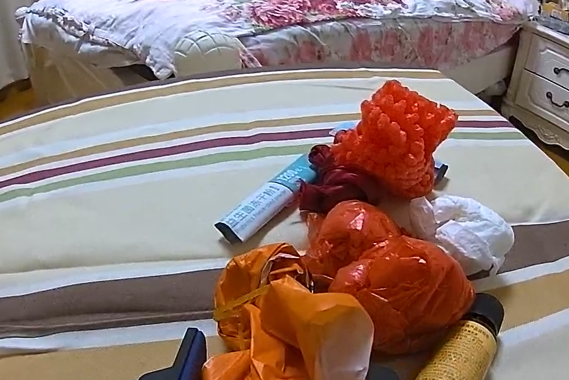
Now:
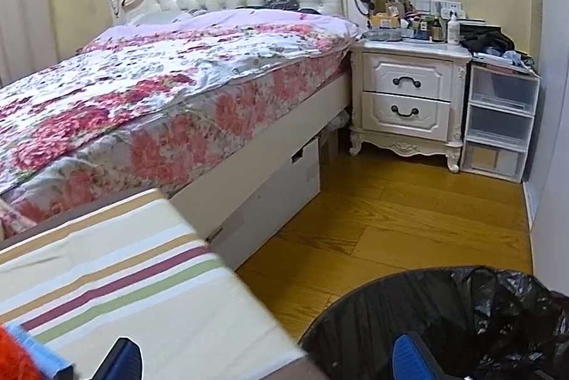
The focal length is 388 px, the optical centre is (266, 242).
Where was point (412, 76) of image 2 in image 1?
out of view
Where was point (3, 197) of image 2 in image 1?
[240, 40]
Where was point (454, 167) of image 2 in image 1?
out of view
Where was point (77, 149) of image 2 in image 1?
[311, 23]
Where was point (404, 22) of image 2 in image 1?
out of view
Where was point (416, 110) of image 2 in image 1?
[567, 103]
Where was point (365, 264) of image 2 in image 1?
hidden
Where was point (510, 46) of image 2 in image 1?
out of view
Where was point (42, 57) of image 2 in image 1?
out of view
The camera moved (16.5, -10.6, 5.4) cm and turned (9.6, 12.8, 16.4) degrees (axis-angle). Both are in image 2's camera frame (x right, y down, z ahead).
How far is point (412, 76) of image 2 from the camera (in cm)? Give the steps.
In image 1: out of view, so can't triangulate
Depth ≈ 146.3 cm
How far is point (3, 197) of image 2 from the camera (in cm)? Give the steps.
In image 1: (240, 40)
Lens distortion: too large to triangulate
Depth ≈ 47.7 cm
